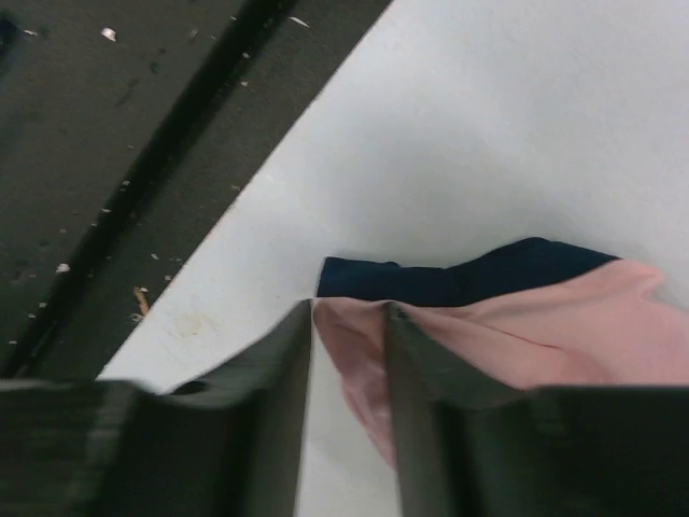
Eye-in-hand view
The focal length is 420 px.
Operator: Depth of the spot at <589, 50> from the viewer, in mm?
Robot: 141 millimetres
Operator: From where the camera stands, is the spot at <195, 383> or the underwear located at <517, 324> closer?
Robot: The spot at <195, 383>
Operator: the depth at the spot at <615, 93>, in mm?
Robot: 144 millimetres
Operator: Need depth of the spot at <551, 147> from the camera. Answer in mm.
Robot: 150 millimetres
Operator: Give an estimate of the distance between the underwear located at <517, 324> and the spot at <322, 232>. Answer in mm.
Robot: 79 millimetres
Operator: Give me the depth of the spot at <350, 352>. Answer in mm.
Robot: 158 millimetres
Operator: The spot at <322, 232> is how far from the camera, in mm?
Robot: 162 millimetres
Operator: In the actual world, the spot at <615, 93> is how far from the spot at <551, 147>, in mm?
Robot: 27 millimetres
